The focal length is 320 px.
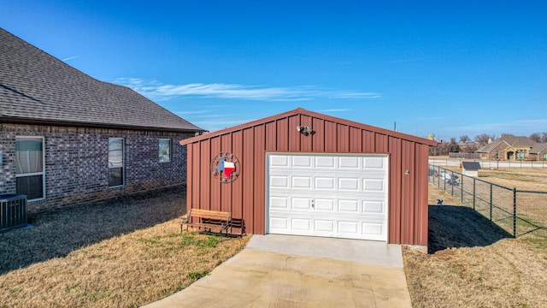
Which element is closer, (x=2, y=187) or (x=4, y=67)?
(x=2, y=187)

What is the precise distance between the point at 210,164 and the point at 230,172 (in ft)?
2.20

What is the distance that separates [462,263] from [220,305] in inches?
213

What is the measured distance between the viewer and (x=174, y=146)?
17.1 meters

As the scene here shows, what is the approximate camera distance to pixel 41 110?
10.8 m

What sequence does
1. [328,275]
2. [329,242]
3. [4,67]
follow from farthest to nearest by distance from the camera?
[4,67], [329,242], [328,275]

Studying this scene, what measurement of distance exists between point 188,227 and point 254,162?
9.11 ft

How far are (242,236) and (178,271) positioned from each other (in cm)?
264

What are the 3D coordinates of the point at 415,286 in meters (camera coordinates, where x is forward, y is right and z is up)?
(5.84, 2.60, -2.41)

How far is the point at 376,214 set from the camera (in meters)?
8.21

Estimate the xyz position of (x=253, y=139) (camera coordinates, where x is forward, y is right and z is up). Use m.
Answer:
(8.95, -0.56, 0.42)

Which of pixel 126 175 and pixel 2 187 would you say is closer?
pixel 2 187

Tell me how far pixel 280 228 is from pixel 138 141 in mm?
8947

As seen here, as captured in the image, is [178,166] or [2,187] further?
[178,166]

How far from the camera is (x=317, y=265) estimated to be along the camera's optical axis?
22.3 feet

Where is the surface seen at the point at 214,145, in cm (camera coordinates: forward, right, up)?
(930, -170, 26)

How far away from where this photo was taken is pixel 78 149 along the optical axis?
11.8m

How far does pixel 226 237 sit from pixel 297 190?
2.30 metres

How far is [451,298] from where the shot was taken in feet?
17.7

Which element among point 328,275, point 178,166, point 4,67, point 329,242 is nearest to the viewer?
point 328,275

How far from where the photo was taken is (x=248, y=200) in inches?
352

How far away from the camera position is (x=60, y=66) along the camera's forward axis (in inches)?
589

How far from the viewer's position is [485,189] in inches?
782
